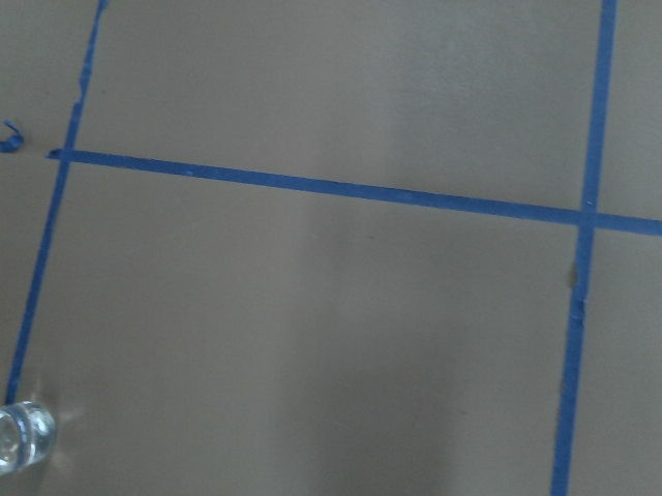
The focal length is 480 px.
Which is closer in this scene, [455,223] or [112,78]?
[455,223]

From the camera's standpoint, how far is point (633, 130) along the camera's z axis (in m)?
0.323

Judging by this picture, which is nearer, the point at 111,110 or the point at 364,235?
the point at 364,235

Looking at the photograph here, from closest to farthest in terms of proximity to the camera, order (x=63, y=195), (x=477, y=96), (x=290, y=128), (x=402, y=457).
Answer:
(x=402, y=457)
(x=477, y=96)
(x=290, y=128)
(x=63, y=195)

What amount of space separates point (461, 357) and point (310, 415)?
0.113 metres

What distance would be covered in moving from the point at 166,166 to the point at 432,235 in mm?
216

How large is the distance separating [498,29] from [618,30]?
81 mm

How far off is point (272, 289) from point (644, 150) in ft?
0.898

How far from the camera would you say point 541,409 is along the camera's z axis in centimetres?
31.0

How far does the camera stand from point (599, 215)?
320 millimetres

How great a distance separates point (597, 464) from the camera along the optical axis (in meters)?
0.301

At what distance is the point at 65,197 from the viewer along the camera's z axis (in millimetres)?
395

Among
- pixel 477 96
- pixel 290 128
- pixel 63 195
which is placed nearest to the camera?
pixel 477 96

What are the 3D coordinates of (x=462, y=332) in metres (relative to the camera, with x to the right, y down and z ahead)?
(0.089, 0.058, 0.325)

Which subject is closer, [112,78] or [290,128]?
[290,128]

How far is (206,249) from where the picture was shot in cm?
36.6

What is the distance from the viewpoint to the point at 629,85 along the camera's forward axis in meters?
0.327

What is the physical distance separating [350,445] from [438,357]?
0.282 feet

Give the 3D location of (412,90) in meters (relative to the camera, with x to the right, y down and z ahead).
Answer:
(0.059, -0.116, 0.354)

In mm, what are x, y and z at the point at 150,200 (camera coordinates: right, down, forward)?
(-144, -36, 380)

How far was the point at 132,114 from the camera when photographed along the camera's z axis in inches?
15.51

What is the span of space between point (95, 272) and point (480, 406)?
30.6 cm

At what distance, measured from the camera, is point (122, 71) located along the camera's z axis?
1.316ft
